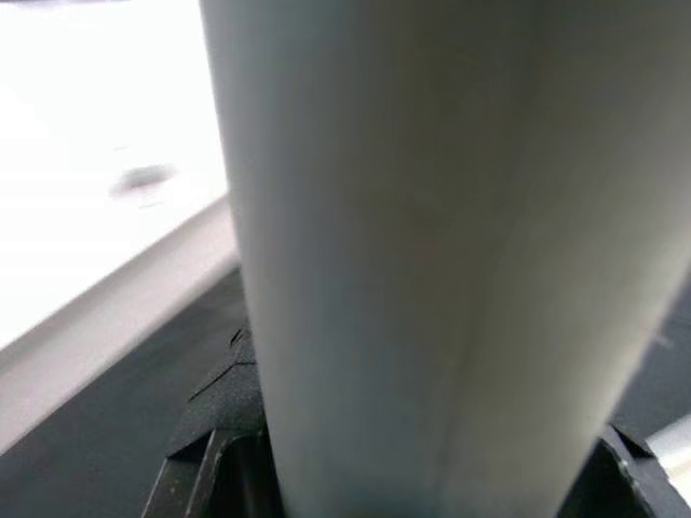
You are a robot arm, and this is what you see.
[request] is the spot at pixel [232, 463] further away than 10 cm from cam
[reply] no
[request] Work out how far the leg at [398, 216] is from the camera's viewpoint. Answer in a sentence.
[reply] From the lens, the leg at [398, 216] is about 4.1 cm away.
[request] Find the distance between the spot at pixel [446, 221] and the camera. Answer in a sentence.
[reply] The estimated depth of the spot at pixel [446, 221] from the camera is 4.0 cm.
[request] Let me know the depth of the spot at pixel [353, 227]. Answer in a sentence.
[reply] In camera coordinates, the spot at pixel [353, 227] has a depth of 4.2 cm.
